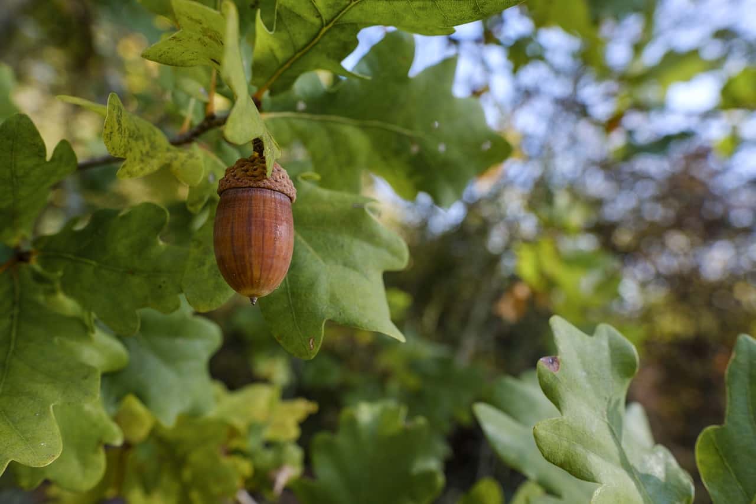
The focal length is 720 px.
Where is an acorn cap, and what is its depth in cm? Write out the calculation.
Location: (257, 176)
Edge pixels: (226, 172), (293, 184)
Span in the image = sqrt((293 - 226)^2 + (184 - 172)^2) = 68 px
Actual span ≈ 1.4 cm
Depth = focal length * actual span / span in the image = 720 * 1.4 / 68 = 14.8 cm
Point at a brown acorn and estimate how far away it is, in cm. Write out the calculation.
Location: (254, 227)
Edge pixels: (253, 302), (256, 148)
Span in the image = sqrt((256 - 253)^2 + (302 - 148)^2) = 154 px
Actual span ≈ 3.0 cm
Depth = focal length * actual span / span in the image = 720 * 3.0 / 154 = 14.0 cm
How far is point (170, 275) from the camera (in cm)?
17.0
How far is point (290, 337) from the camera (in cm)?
15.1
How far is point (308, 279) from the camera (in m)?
0.156
